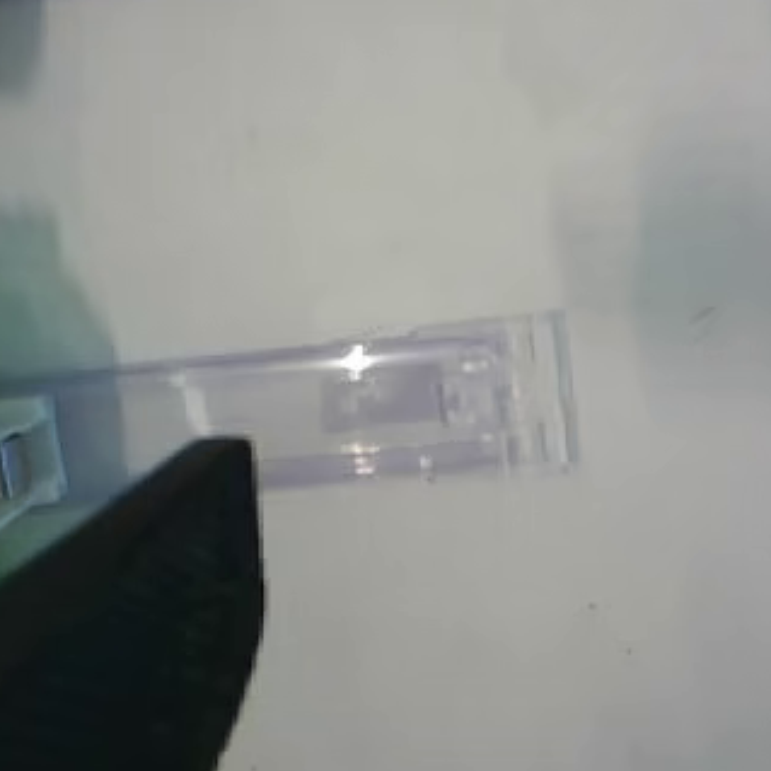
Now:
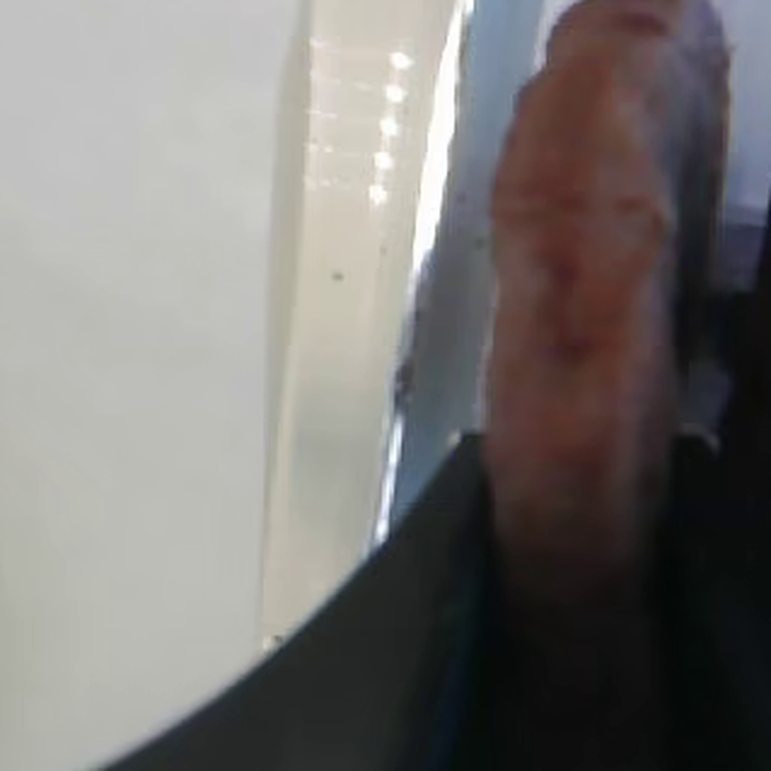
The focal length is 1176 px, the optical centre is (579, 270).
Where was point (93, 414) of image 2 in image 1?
out of view
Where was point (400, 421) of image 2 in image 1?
out of view
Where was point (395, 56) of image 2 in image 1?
out of view
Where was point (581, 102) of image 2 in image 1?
out of view
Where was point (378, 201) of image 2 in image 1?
out of view
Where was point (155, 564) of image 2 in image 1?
out of view
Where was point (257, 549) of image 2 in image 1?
out of view
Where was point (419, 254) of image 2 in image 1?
out of view
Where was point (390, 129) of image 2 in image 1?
out of view
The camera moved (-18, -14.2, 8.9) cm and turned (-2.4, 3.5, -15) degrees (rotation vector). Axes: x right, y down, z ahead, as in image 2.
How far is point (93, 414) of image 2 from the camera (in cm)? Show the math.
In image 1: out of view, so can't triangulate
Depth by eye ≈ 18.4 cm
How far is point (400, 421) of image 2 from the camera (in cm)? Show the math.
In image 1: out of view, so can't triangulate
Depth by eye ≈ 18.4 cm
